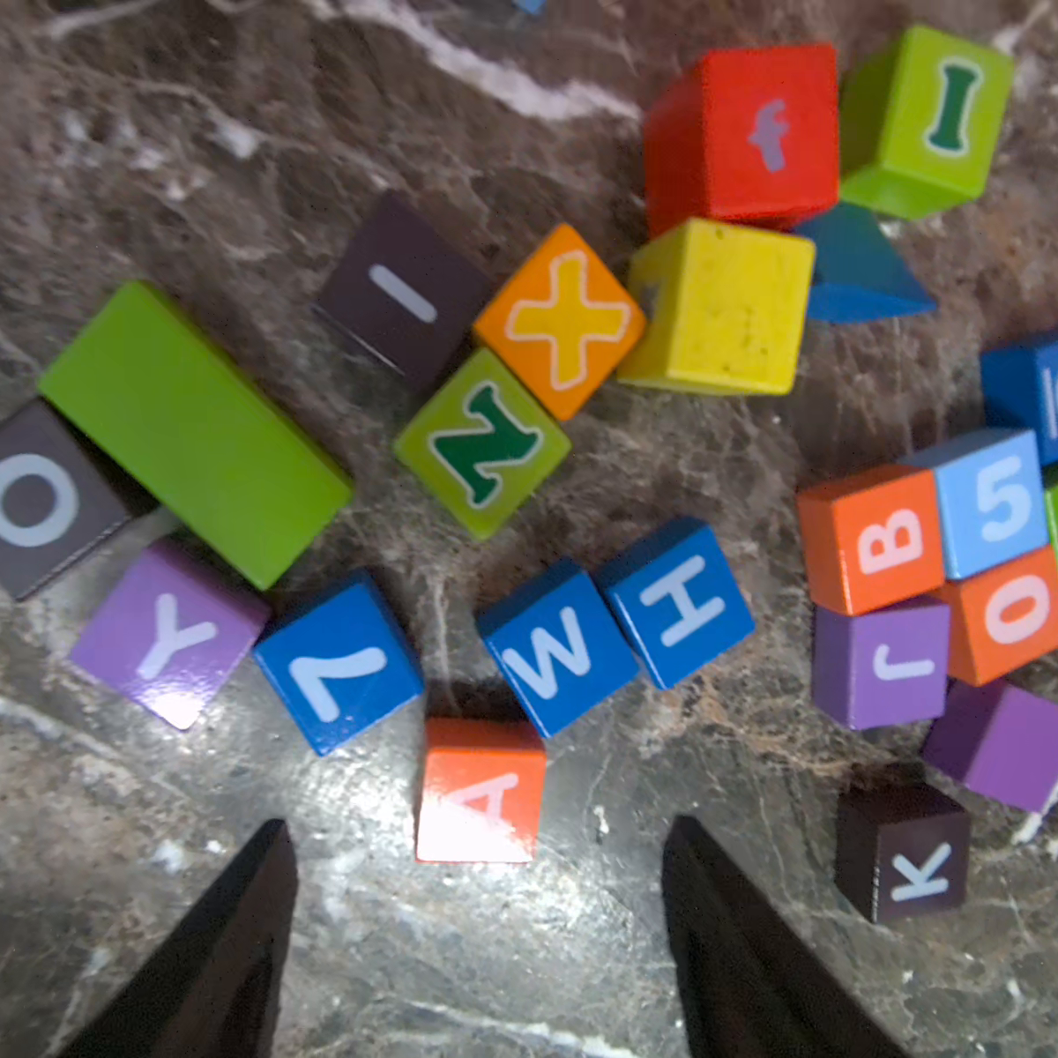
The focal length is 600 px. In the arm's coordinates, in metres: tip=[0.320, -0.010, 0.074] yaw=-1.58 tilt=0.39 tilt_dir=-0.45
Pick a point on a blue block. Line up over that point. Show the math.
Blue block: pixel (340, 666)
Going straight down, the gripper lands at: (436, 691)
Offset right in the image ≈ -0.023 m
Offset up in the image ≈ 0.014 m
Image right, in the arm's axes = (cos(yaw), sin(yaw)) = (cos(-1.58), sin(-1.58)) = (-0.009, -1.000)
Image up, in the arm's axes = (-sin(yaw), cos(yaw)) = (1.000, -0.009)
Move = offset right · image right + offset up · image up = -0.023 · (-0.009, -1.000) + 0.014 · (1.000, -0.009) = (0.014, 0.023) m
Target = tip + move = (0.320, -0.010) + (0.014, 0.023) = (0.334, 0.013) m
Length of the move = √(0.014² + 0.023²) = 0.027 m
Lined up before moving (within 0.02 m)? 0.027 ≥ 0.02, so no
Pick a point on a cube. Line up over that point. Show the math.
Cube: pixel (481, 446)
Going straight down, the gripper lands at: (436, 691)
Offset right in the image ≈ 0.008 m
Offset up in the image ≈ 0.060 m
Image right, in the arm's axes = (cos(yaw), sin(yaw)) = (cos(-1.58), sin(-1.58)) = (-0.009, -1.000)
Image up, in the arm's axes = (-sin(yaw), cos(yaw)) = (1.000, -0.009)
Move = offset right · image right + offset up · image up = 0.008 · (-0.009, -1.000) + 0.060 · (1.000, -0.009) = (0.060, -0.009) m
Target = tip + move = (0.320, -0.010) + (0.060, -0.009) = (0.380, -0.019) m
Length of the move = √(0.060² + (-0.009)²) = 0.061 m
Lined up before moving (within 0.02 m)? 0.061 ≥ 0.02, so no
